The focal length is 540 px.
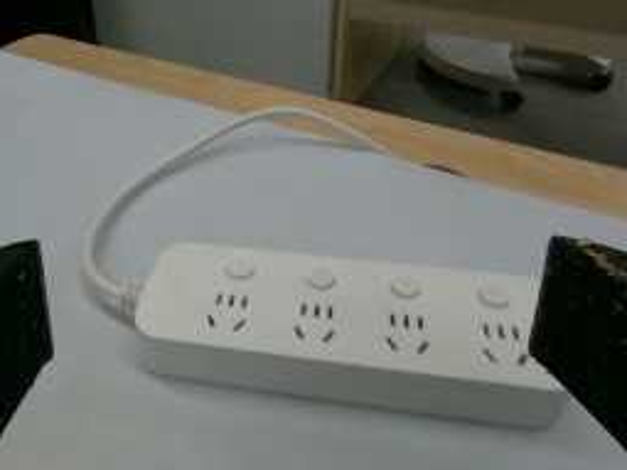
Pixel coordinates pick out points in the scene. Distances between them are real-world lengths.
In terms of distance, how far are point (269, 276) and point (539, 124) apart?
5.563ft

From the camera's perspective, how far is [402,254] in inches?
13.49

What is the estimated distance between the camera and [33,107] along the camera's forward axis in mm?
479

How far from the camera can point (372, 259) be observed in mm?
339

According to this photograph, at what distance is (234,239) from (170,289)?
0.084m

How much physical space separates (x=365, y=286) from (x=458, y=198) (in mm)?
144

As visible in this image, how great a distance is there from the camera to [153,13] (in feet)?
5.522

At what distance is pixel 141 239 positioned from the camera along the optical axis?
0.342 m

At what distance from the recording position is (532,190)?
1.420 feet

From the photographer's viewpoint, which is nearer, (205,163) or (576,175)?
(205,163)

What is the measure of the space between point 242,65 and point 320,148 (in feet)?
4.461

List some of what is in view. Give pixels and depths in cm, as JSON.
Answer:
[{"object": "strip", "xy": [345, 330], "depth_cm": 25.4}]

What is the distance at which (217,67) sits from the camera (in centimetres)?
171.9

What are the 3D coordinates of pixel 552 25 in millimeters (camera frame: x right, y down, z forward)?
(561, -498, 1352)

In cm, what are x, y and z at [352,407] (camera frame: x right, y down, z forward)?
(1.8, 8.2, 25.9)

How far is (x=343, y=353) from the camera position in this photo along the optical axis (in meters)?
0.244

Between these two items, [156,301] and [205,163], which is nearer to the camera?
[156,301]

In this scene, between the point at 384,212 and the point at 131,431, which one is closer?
the point at 131,431
